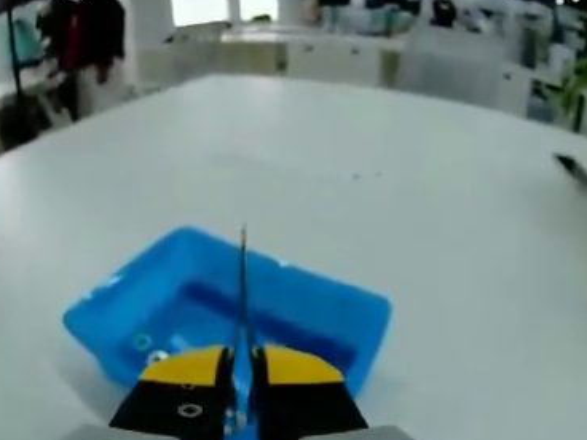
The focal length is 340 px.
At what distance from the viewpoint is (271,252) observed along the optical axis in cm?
31.4

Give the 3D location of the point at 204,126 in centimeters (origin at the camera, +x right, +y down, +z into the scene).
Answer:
(-16.6, -17.6, 60.8)

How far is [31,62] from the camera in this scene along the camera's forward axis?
113.9 centimetres

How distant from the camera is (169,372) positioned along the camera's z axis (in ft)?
0.273

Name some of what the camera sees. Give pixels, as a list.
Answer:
- tweezers (243,286)

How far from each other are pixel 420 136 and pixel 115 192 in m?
0.513

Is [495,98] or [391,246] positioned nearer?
[391,246]

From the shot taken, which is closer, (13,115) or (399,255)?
(399,255)

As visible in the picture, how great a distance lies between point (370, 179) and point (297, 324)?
0.853ft

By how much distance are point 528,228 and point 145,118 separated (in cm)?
73.2

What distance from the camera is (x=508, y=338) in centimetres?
22.2

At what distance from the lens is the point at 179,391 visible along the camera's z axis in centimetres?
7.4

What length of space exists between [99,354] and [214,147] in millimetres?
413

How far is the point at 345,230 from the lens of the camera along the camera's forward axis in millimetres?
345

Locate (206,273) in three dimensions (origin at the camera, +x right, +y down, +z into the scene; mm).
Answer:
(-66, 42, 253)

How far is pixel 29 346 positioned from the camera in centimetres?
19.4

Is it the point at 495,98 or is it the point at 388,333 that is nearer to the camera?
the point at 388,333

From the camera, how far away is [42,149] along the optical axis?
0.536 metres
